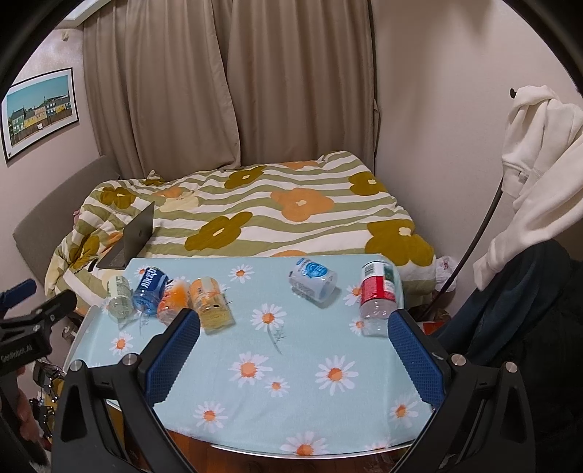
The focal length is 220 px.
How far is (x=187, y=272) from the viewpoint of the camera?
488 mm

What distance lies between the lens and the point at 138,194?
1.138 meters

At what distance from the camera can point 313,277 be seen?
38.2 centimetres

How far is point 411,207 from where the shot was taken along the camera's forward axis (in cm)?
107.2

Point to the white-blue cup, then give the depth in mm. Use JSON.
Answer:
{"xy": [312, 279], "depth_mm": 381}

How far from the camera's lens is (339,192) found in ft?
3.588

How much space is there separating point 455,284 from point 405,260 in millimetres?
374

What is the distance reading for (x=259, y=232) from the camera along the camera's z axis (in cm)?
84.7

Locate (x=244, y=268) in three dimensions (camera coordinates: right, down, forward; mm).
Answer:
(-107, 46, 490)

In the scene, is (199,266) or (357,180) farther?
(357,180)

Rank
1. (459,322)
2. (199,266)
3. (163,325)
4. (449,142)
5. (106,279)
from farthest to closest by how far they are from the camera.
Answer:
(106,279), (449,142), (199,266), (163,325), (459,322)

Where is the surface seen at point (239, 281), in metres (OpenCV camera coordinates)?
(-0.110, 0.071, 0.460)

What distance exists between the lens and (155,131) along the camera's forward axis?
1.326 metres

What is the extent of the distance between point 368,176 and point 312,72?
862mm

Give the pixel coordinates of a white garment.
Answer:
[539, 152]

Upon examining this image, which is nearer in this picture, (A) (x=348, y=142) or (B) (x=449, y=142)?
(B) (x=449, y=142)

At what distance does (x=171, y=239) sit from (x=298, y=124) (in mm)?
1147

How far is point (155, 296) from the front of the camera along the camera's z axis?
1.249ft

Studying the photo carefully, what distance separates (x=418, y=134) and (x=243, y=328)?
1.125m
